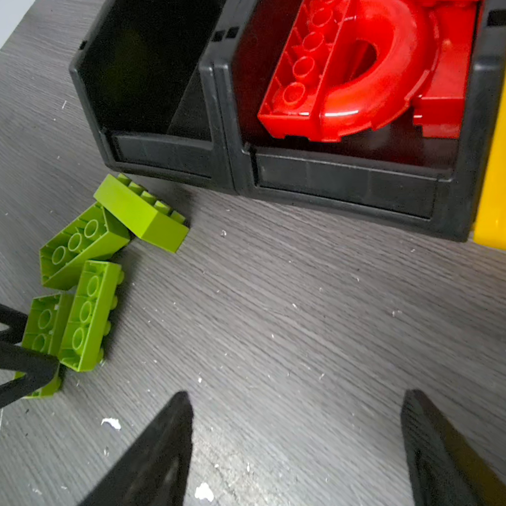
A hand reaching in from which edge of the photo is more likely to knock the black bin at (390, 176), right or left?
Right

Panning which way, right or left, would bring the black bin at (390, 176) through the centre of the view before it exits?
Right

